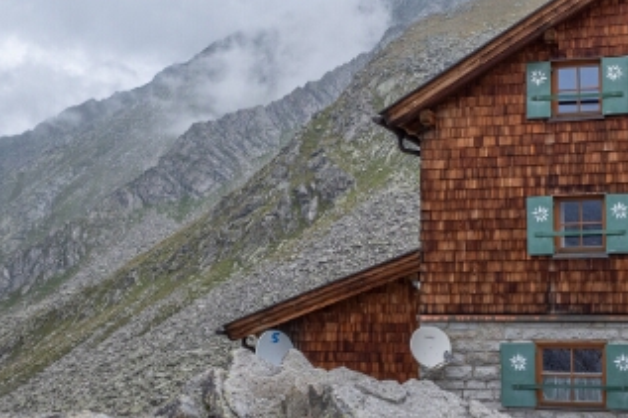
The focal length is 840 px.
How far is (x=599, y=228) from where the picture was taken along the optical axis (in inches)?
681

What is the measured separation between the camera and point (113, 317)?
77267 millimetres

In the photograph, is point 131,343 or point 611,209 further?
point 131,343

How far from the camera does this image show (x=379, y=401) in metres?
12.4

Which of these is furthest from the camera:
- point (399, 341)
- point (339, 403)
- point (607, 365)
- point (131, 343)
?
point (131, 343)

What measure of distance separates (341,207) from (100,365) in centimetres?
2444

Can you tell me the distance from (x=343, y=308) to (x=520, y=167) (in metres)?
6.02

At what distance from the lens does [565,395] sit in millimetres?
17507

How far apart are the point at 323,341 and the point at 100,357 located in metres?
41.2

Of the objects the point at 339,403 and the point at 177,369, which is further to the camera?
the point at 177,369

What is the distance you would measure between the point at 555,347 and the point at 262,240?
5942 centimetres

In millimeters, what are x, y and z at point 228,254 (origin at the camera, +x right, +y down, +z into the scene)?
(-7574, 4113, 78316)

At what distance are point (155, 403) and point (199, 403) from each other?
25149 mm

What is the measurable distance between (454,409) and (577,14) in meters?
9.72

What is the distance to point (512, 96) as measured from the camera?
18.3m

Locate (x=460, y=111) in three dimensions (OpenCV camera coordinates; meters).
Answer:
(3.34, -2.21, 18.74)

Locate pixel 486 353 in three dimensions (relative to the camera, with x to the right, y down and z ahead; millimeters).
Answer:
(3766, 3165, 18063)

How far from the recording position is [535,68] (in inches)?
715

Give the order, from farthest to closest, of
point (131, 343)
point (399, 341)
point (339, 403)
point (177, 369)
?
point (131, 343)
point (177, 369)
point (399, 341)
point (339, 403)

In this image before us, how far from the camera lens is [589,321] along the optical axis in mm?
17264

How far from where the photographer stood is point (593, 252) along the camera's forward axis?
56.7ft

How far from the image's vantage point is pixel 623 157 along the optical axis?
680 inches

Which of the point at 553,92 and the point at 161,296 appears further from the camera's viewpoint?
the point at 161,296
